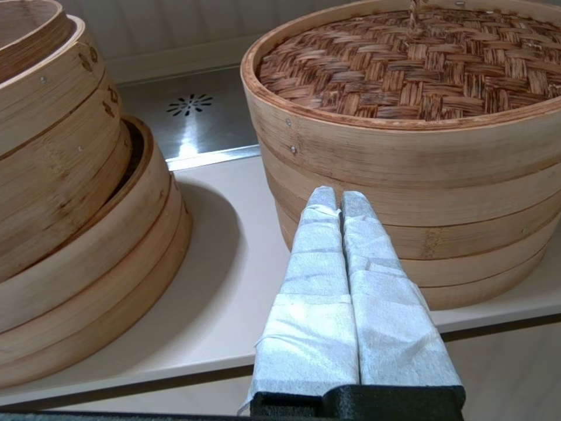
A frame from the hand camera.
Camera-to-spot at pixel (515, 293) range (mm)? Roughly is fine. 300 mm
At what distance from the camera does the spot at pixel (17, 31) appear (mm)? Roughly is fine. 388 mm
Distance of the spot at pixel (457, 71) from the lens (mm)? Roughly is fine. 250 mm
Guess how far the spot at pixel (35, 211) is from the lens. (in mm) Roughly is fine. 251 mm
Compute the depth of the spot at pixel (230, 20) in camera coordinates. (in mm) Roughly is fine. 786 mm
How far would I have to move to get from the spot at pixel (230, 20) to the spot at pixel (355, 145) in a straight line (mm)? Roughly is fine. 674 mm
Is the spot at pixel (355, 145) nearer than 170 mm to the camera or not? No
